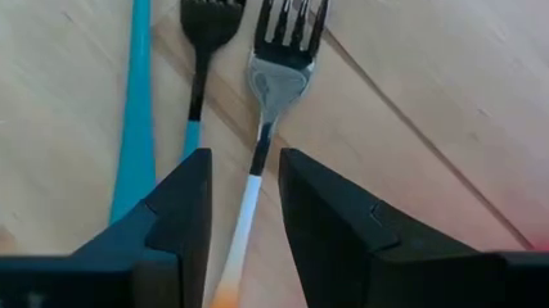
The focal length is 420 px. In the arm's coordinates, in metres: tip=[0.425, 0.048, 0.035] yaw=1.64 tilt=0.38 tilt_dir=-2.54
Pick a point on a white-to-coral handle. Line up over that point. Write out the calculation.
White-to-coral handle: at (243, 220)
Going straight down, the gripper lands at: (268, 150)
Error right in the image ≈ -0.009 m
Error up in the image ≈ -0.025 m
Image right, in the arm's axes = (cos(yaw), sin(yaw)) = (cos(1.64), sin(1.64)) = (-0.069, 0.998)
Image up, in the arm's axes = (-sin(yaw), cos(yaw)) = (-0.998, -0.069)
Move = error right × image right + error up × image up = -0.009 × (-0.069, 0.998) + (-0.025) × (-0.998, -0.069) = (0.026, -0.007) m
New position = tip + move = (0.425, 0.048) + (0.026, -0.007) = (0.451, 0.041) m
Length of the move = √(0.026² + (-0.007)²) = 0.027 m
Lined up already (within 0.02 m)? 0.027 ≥ 0.02, so no
